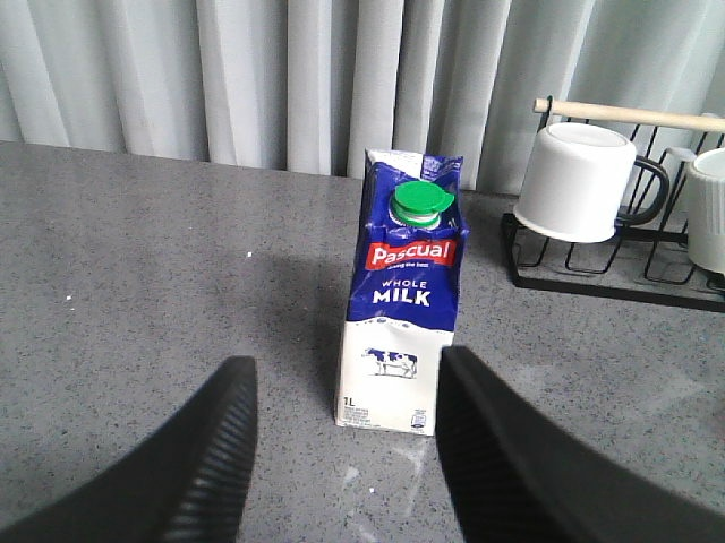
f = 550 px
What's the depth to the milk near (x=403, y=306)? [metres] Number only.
0.358
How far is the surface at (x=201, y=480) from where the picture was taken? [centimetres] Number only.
7.7
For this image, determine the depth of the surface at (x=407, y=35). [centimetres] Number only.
65.1
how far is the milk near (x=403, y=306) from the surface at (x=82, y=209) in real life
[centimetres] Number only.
45.6
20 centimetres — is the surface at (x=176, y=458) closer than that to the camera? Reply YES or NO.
YES
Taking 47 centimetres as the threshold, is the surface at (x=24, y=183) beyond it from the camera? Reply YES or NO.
YES
